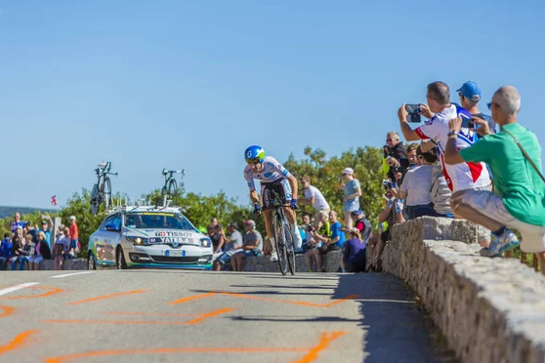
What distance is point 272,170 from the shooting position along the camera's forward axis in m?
14.2

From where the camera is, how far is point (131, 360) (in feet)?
20.7

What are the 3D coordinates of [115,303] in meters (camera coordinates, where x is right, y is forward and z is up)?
(-1.55, 9.62, -1.21)

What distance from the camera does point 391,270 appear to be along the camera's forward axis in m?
15.0

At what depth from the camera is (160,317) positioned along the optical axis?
8.48 m

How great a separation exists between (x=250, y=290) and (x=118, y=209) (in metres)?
11.7

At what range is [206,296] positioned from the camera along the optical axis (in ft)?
33.8

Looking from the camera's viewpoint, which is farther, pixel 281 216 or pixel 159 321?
pixel 281 216

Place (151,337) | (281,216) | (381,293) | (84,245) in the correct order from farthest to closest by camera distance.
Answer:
(84,245), (281,216), (381,293), (151,337)

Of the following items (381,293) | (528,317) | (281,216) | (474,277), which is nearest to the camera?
(528,317)

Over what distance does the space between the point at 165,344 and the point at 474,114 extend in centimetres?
476

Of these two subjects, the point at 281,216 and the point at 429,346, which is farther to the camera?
the point at 281,216

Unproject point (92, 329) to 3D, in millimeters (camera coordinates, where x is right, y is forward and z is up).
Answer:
(-1436, 7769, -1179)

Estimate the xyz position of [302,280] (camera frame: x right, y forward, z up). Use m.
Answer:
(0.39, 12.77, -1.30)

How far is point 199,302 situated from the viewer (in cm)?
963

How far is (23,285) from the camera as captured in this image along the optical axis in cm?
1182

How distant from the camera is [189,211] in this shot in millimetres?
57486

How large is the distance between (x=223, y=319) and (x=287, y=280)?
454 cm

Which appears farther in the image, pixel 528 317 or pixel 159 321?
pixel 159 321

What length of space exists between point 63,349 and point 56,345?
19 cm

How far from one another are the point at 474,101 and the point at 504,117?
2.85 meters

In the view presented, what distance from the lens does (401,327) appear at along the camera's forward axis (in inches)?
308

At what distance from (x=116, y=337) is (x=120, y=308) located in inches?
73.6
